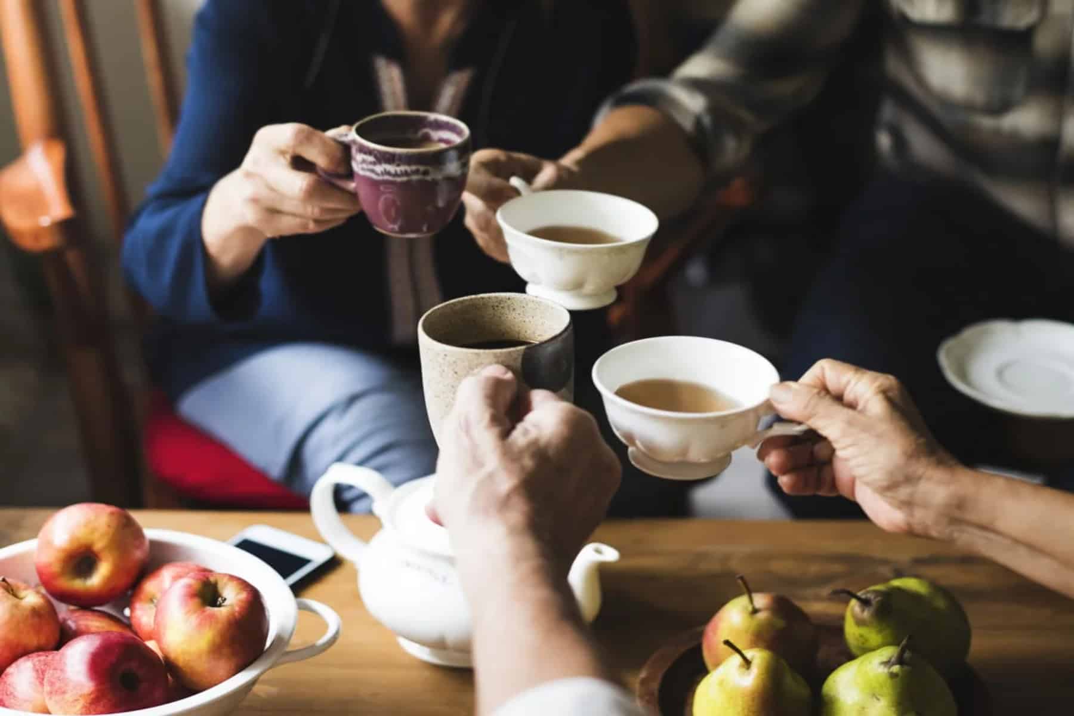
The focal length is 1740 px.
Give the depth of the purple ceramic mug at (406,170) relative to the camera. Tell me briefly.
I'd estimate 1137 mm.
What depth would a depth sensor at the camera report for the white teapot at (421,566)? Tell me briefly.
The white teapot at (421,566) sits about 1136 mm away.
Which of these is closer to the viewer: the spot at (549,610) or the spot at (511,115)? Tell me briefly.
The spot at (549,610) is closest.
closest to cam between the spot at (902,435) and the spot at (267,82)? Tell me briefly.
The nearer one is the spot at (902,435).
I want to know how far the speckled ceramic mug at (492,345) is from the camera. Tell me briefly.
It's roughly 1045 mm from the lens.
